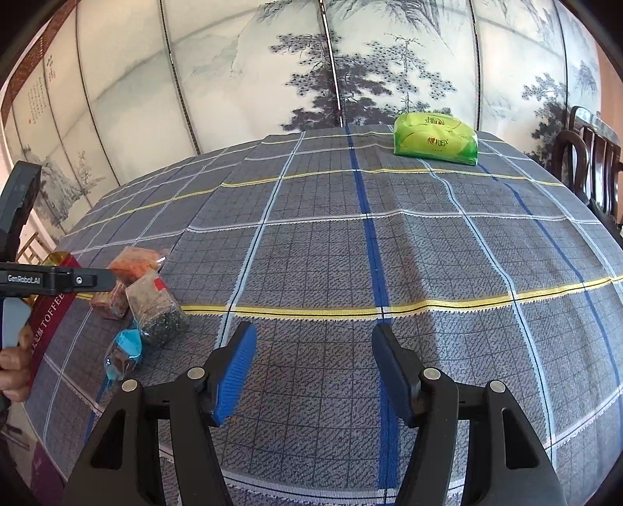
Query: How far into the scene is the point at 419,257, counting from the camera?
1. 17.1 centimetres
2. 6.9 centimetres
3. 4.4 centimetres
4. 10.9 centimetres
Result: 1
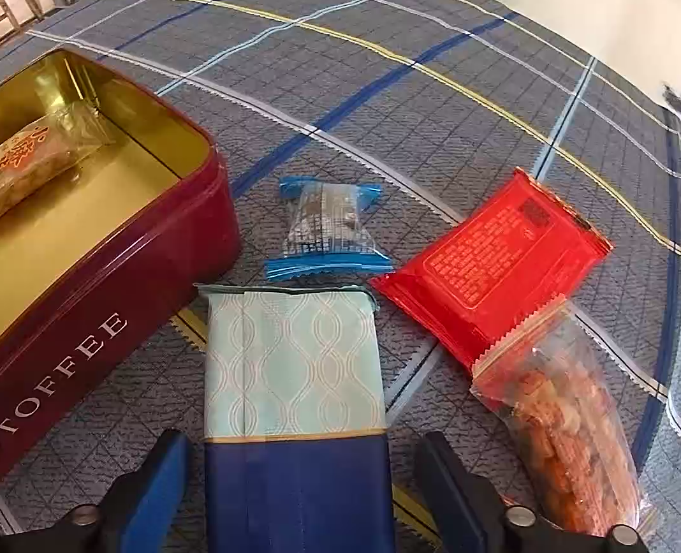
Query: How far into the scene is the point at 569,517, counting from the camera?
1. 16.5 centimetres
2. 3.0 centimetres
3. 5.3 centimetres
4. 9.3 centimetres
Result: 4
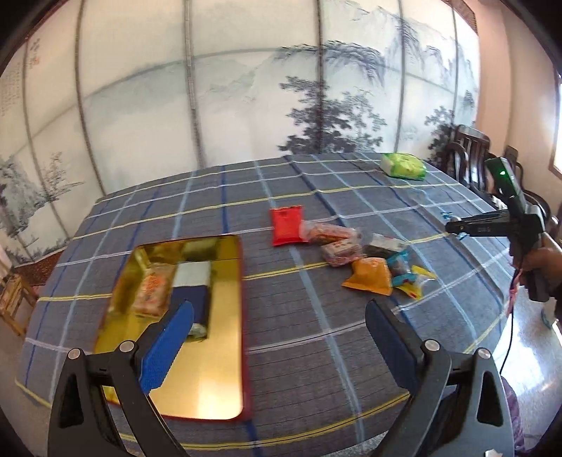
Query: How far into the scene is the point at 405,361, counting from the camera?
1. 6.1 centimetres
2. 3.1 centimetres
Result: 1
